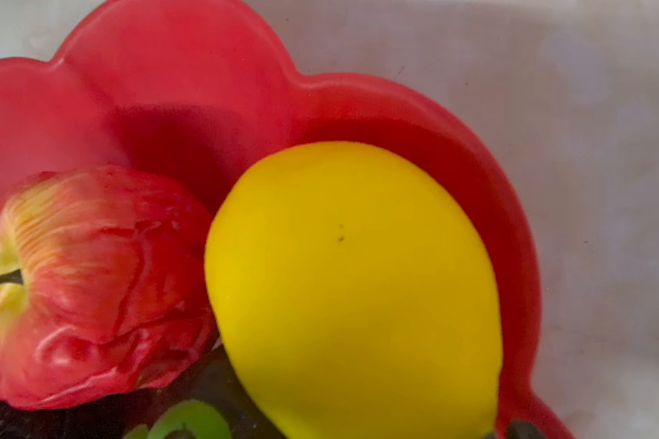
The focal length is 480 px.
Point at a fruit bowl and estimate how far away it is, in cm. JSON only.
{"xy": [172, 90], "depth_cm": 15.7}
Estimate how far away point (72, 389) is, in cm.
13.1
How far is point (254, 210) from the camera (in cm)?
10.4
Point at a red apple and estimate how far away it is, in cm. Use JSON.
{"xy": [82, 273], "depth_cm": 12.3}
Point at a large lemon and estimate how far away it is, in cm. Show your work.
Pixel: (351, 276)
Edges: (233, 364), (494, 277)
Size in pixels = sqrt((494 - 233)^2 + (364 - 277)^2) = 275 px
True size: about 5.6 cm
Depth = focal length * true size / size in pixels = 480 * 5.6 / 275 = 9.8 cm
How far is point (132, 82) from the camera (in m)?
0.16
